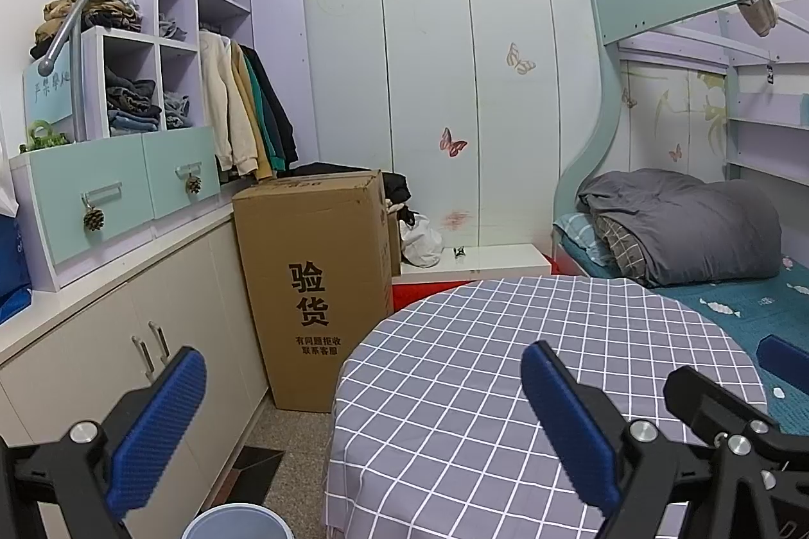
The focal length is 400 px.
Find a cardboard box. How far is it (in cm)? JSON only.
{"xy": [310, 235], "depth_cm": 117.8}
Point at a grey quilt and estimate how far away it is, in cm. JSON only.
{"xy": [695, 230], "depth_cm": 101.7}
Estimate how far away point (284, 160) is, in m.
1.43
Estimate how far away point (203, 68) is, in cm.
122.2
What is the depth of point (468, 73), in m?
1.63
